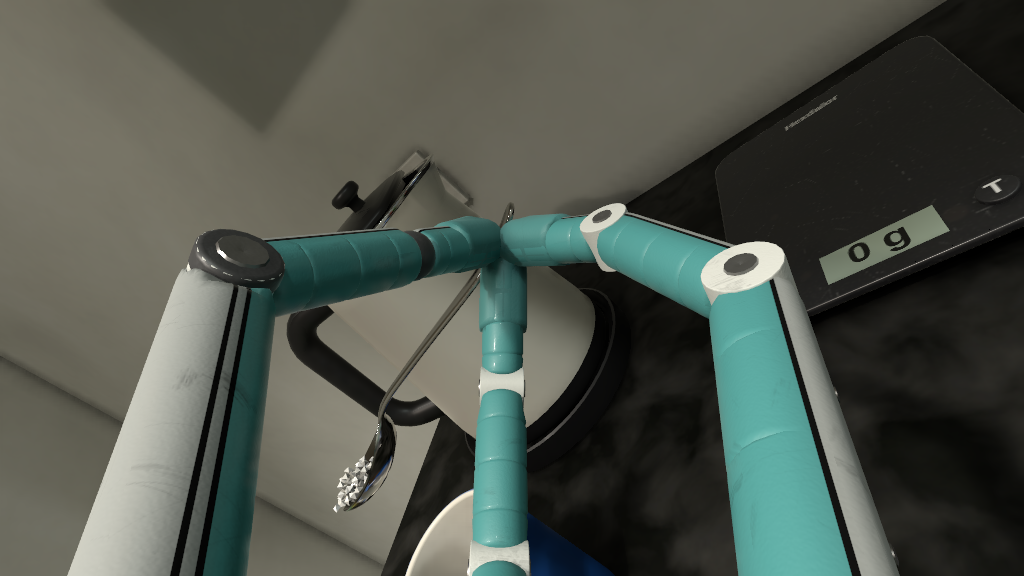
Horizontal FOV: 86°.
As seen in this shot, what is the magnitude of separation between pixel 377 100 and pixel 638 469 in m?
0.467

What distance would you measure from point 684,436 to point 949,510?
14.0 centimetres

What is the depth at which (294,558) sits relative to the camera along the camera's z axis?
152.7 cm

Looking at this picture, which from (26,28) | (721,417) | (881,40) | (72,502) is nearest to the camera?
(721,417)

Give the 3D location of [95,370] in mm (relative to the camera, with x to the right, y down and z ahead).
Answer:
(-926, 183, 1220)

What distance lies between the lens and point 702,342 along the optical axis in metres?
0.383

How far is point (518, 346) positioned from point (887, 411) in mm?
204

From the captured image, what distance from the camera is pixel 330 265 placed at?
0.349 feet

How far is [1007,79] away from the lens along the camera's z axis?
0.334m

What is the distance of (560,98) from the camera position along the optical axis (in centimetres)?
55.3

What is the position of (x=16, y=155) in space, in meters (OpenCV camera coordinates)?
(-0.718, -0.192, 0.796)

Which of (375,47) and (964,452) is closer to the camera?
(964,452)

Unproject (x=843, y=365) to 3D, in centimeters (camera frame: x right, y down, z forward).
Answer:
(17.6, 4.1, 29.2)

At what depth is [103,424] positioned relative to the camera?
1360 millimetres

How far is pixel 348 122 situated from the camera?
24.78 inches

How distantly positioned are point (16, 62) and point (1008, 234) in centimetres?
98.4

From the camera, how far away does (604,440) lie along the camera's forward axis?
0.393 m

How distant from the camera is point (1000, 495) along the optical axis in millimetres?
209

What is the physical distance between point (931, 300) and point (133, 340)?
4.143 feet

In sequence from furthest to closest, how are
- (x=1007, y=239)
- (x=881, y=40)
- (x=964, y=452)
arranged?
(x=881, y=40) > (x=1007, y=239) > (x=964, y=452)

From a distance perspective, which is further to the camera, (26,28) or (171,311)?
(26,28)

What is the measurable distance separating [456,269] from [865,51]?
1.587 ft

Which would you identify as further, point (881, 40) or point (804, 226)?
point (881, 40)
